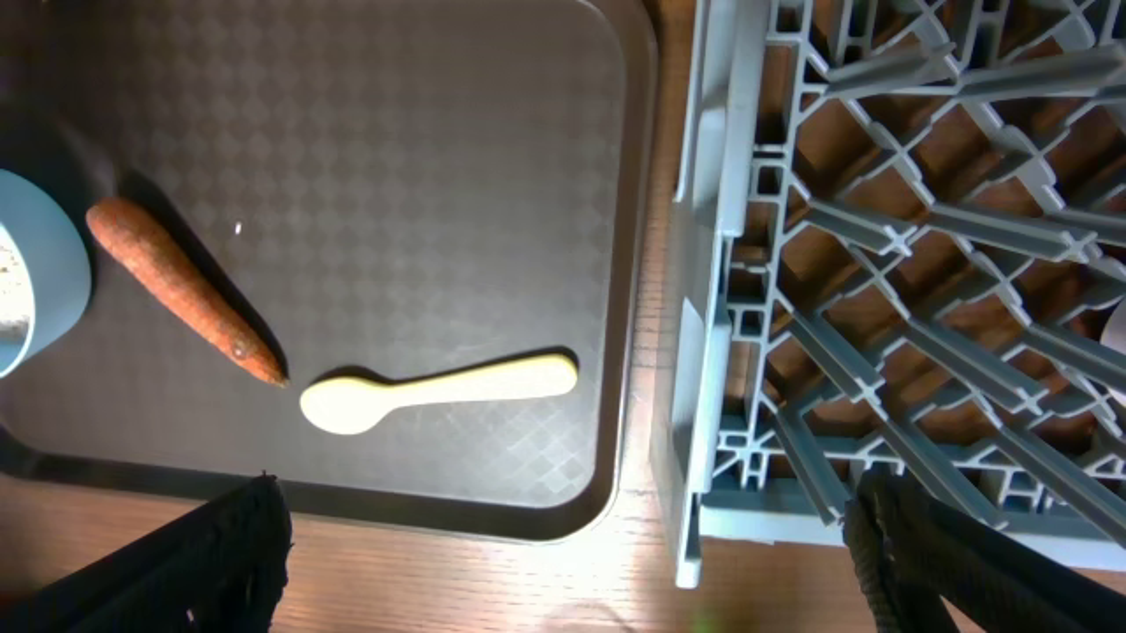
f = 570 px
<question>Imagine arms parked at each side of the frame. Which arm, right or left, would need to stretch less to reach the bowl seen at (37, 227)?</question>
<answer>Left</answer>
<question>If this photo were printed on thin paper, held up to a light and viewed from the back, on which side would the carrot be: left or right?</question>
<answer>Right</answer>
